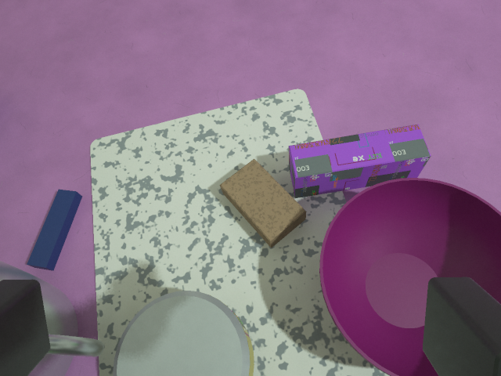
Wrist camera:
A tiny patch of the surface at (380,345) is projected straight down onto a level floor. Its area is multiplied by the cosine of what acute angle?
45 deg
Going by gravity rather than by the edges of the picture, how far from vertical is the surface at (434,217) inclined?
36 deg
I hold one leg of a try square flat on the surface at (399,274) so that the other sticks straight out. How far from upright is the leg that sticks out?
0 deg
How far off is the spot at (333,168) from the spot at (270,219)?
59 mm
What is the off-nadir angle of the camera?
26 deg
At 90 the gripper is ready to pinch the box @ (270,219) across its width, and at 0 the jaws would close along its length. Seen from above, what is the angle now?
51 deg
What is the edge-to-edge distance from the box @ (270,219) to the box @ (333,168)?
6 mm
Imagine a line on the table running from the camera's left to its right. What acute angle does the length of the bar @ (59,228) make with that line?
80 deg
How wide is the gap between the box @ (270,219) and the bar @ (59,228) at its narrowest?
124 mm
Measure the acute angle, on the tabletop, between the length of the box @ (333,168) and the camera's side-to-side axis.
7 deg
